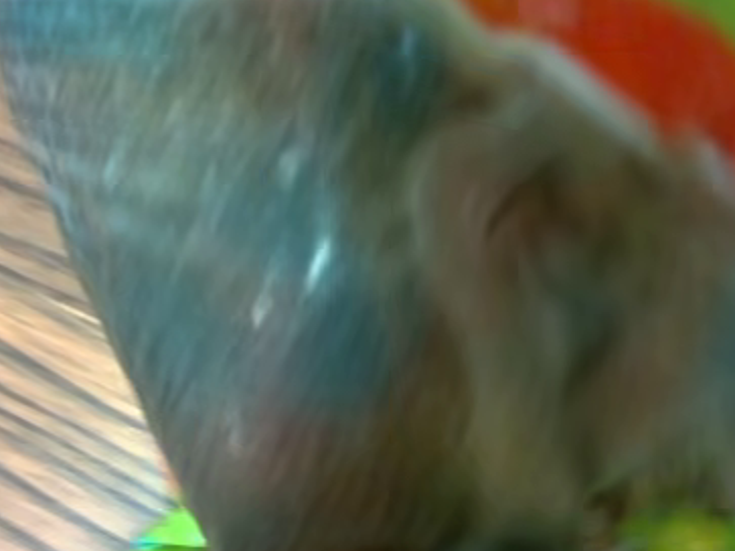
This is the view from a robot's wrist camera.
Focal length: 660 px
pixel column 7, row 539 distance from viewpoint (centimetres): 11.8
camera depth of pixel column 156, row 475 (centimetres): 10.9
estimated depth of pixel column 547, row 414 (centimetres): 9.0
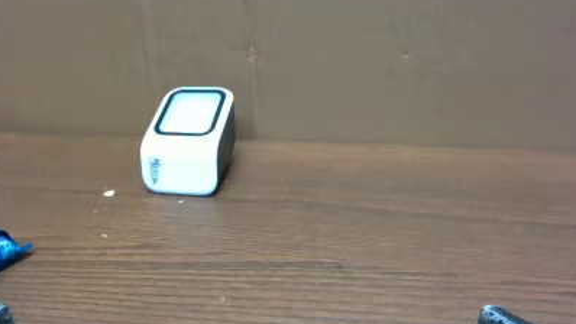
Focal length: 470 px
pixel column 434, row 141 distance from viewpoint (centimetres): 63.4
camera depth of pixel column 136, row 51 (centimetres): 64.8
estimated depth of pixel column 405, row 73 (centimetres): 60.3
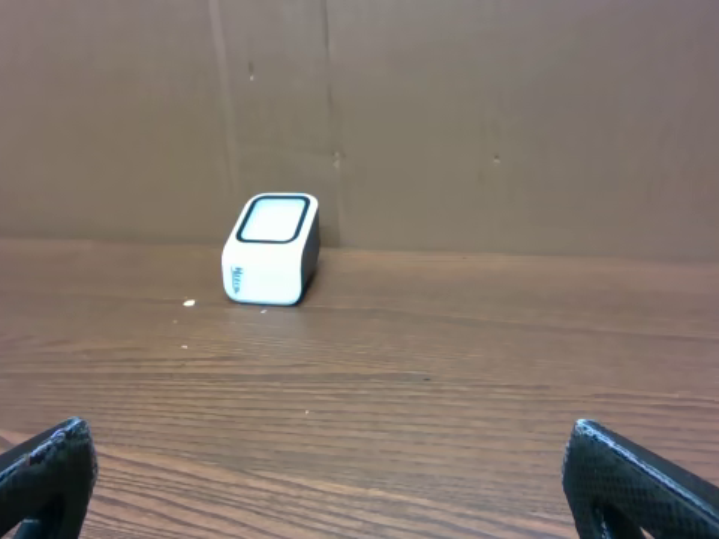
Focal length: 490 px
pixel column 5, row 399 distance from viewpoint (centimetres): 39.6
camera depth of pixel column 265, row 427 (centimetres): 36.0
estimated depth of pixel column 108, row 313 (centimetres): 52.5
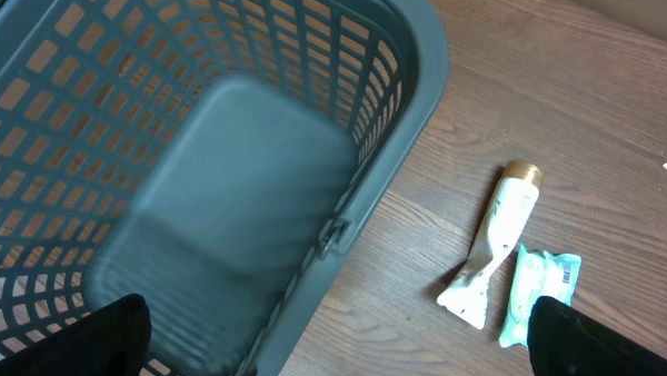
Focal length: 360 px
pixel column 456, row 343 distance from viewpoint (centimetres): 45.9
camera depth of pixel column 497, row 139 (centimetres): 49.7
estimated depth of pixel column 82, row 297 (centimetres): 44.3
